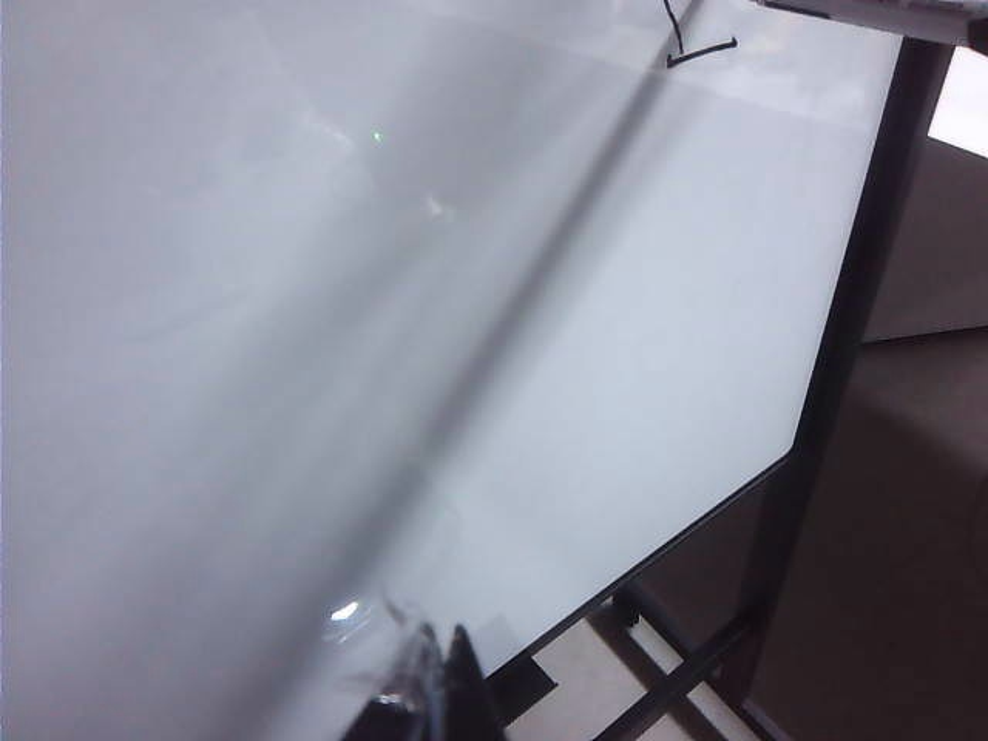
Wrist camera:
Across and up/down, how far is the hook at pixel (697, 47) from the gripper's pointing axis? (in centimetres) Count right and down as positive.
[+9.2, -5.4]
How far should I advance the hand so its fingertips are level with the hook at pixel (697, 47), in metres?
0.283
